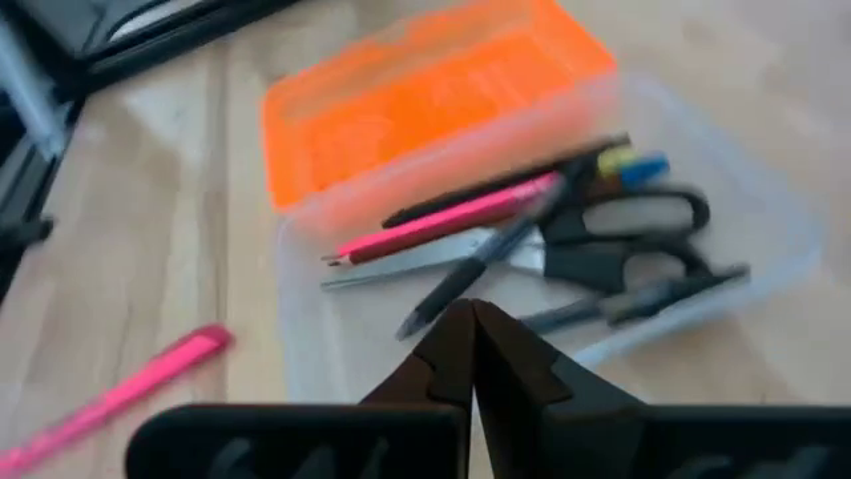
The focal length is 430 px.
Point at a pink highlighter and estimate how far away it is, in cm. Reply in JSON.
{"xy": [208, 339], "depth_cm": 23.2}
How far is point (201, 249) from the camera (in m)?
0.291
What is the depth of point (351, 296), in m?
0.234
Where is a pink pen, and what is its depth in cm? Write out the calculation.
Pixel: (486, 210)
Edge pixels: (330, 263), (545, 189)
Apparent size = √((545 − 330)² + (263 − 189)²) = 227 px
Physical size ≈ 12.6 cm
Distance from the camera = focal length × physical size / apparent size = 430 × 12.6 / 227 = 23.9 cm
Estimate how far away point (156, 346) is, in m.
0.253
